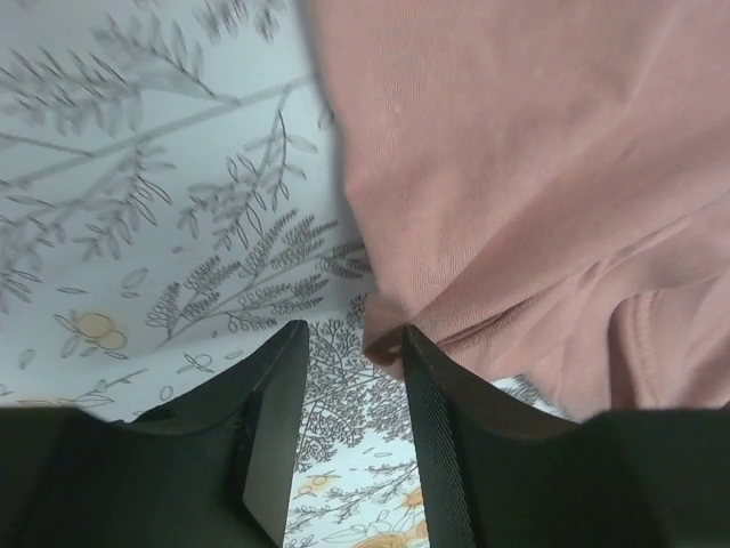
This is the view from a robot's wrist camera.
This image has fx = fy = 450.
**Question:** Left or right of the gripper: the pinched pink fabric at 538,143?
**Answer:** Relative to the end effector, the pinched pink fabric at 538,143 falls on the right.

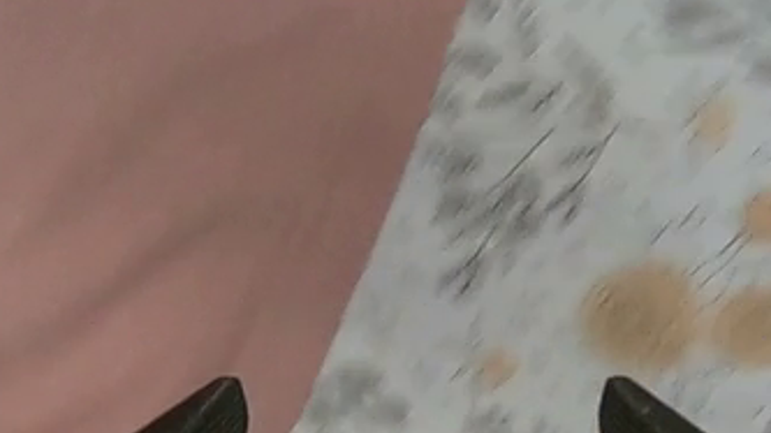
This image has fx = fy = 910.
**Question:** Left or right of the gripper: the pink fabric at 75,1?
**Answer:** Relative to the end effector, the pink fabric at 75,1 falls on the left.

